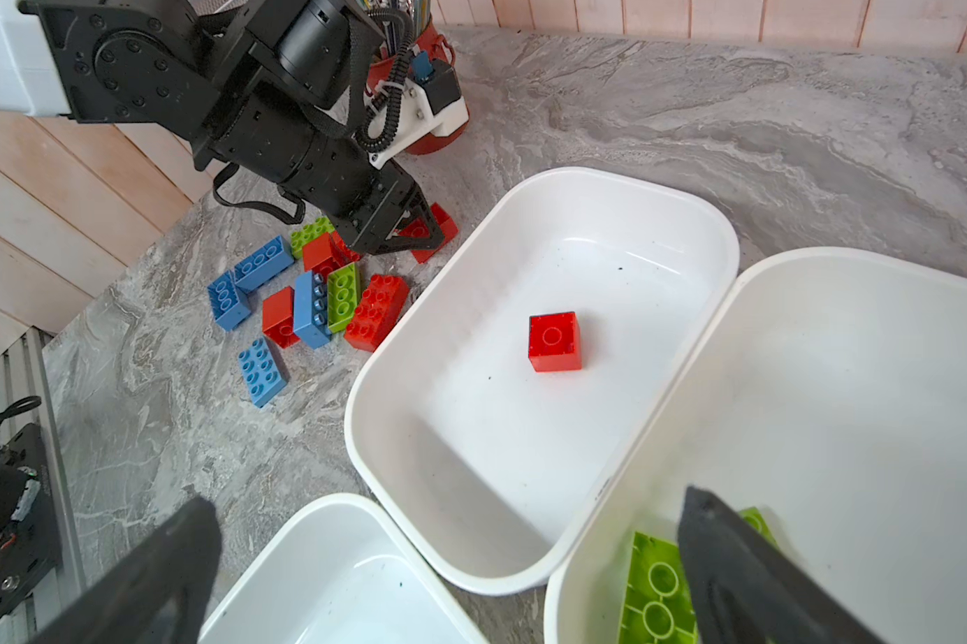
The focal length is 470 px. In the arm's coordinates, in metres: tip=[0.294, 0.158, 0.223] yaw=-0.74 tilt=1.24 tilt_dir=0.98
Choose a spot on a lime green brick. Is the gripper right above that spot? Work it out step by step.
Lime green brick: at (342, 284)
Where the gripper would land: (585, 624)
Gap right in the image: about -0.185 m
Gap up in the image: about 0.259 m
Image right, in the arm's axes = (cos(yaw), sin(yaw)) = (cos(-0.74), sin(-0.74)) = (0.738, -0.674)
Image up, in the arm's axes = (-sin(yaw), cos(yaw)) = (0.674, 0.738)
Move = gap right * image right + gap up * image up = -0.185 * (0.738, -0.674) + 0.259 * (0.674, 0.738) = (0.038, 0.316) m
Goal = tip + move = (0.294, 0.158) + (0.038, 0.316) = (0.332, 0.474) m
Length of the move = sqrt(0.038^2 + 0.316^2) = 0.318 m
Lined up (within 0.02 m)? 0.318 >= 0.02, so no
